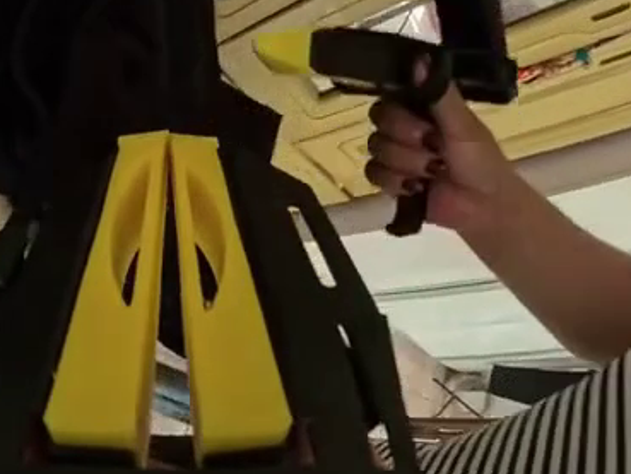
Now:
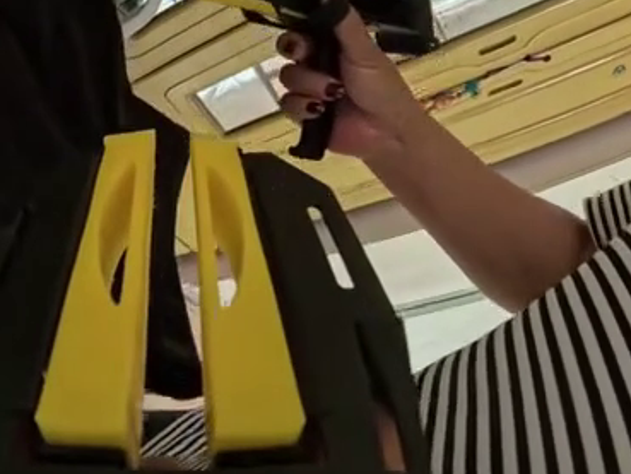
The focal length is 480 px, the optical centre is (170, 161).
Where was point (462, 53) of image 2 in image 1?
[574, 17]
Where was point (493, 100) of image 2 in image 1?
[606, 69]
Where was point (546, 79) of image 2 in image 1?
out of view
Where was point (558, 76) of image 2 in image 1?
out of view
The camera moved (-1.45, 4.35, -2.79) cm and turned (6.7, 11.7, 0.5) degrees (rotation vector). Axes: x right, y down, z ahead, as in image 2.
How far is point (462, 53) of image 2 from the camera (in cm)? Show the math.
In image 1: (574, 17)
Lens distortion: too large to triangulate
Depth by eye ≈ 92.3 cm
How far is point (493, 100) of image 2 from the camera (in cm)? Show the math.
In image 1: (606, 69)
Lens distortion: too large to triangulate
Depth by eye ≈ 100.8 cm
